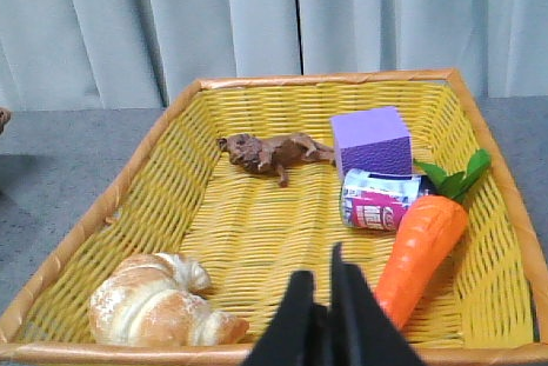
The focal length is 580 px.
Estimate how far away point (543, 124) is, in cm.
65.8
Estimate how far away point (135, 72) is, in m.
0.77
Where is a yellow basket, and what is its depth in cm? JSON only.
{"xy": [488, 311], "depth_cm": 33.6}
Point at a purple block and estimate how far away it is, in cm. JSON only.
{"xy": [373, 138], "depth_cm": 47.9}
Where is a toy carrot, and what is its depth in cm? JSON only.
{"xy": [433, 225], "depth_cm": 37.9}
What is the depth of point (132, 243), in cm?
42.7
